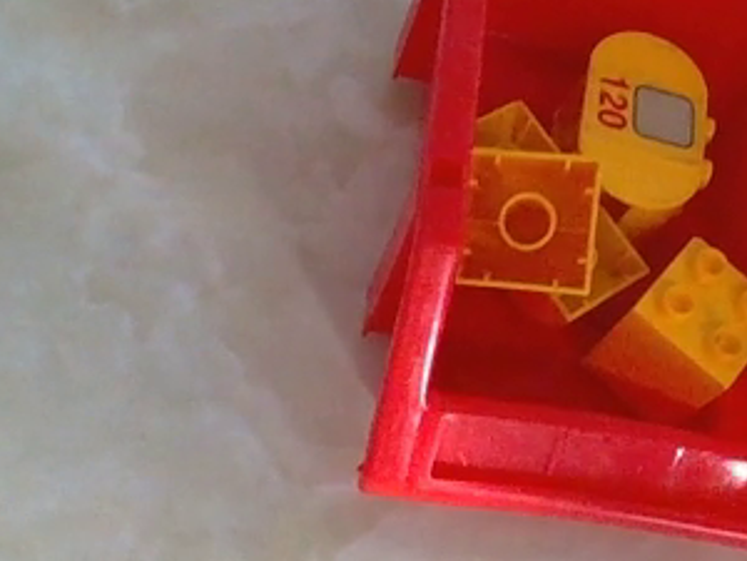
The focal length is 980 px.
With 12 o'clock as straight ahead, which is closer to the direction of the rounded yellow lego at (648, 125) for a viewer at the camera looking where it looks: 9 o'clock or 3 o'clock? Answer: 3 o'clock.
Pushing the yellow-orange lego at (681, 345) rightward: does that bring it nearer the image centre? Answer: No.
